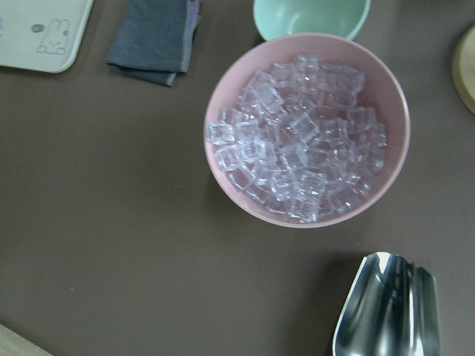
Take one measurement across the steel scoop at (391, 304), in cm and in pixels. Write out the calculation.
Real span: about 8.9 cm
Endpoints: (344, 304), (437, 304)
Apparent span = 437 - 344 = 93 px
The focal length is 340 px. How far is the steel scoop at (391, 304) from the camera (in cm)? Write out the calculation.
Distance = focal length * real span / apparent span = 340 * 8.9 / 93 = 32.5 cm
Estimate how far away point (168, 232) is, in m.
0.454
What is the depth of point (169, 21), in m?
0.510
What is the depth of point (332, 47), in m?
0.360
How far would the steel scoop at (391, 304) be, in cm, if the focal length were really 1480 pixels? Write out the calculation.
Distance = focal length * real span / apparent span = 1480 * 8.9 / 93 = 141.6 cm
